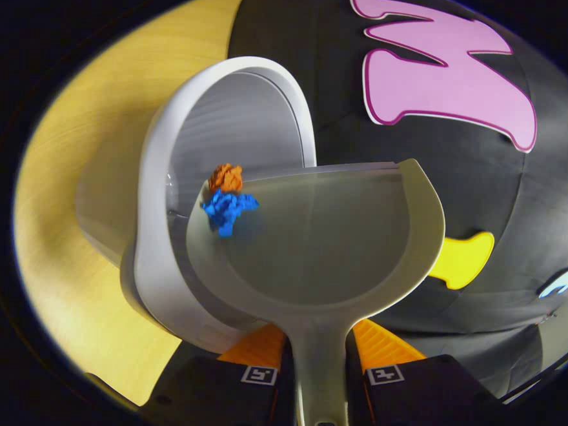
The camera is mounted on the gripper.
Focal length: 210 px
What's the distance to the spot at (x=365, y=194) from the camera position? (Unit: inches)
It's 6.6 inches away.
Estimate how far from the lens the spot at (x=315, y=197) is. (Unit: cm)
17.7 centimetres.
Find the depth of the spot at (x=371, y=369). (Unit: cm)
5.6 centimetres or so.
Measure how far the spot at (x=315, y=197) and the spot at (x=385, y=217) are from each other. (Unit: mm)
Looks like 63 millimetres.
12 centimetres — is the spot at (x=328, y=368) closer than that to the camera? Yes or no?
Yes
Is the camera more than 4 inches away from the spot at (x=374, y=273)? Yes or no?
Yes
